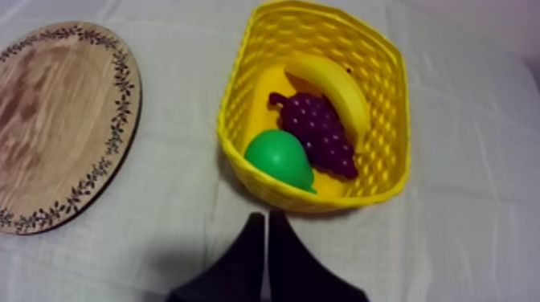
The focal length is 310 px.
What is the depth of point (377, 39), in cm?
33.0
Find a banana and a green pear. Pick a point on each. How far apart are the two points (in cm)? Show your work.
Banana: pixel (333, 87), depth ~ 32.1 cm
Green pear: pixel (278, 157), depth ~ 28.8 cm
Difference across the image ~ 9.3 cm
Depth difference = 32.1 - 28.8 = 3.3 cm
Distance = sqrt(difference across the image**2 + depth difference**2) = sqrt(9.3**2 + 3.3**2) = 9.9 cm
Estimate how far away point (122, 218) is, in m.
0.292
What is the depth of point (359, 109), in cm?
31.8
